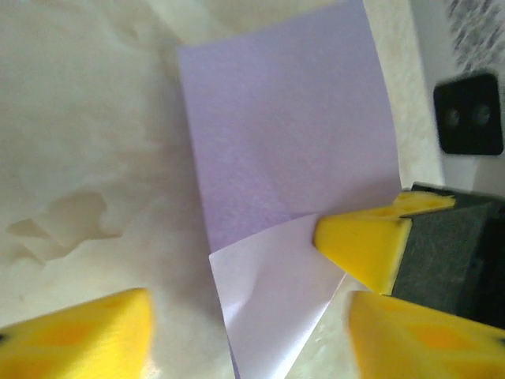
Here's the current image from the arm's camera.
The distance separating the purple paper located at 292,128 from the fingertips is 9.6 centimetres.
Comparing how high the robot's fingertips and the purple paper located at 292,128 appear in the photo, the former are lower.
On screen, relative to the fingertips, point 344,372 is lower.
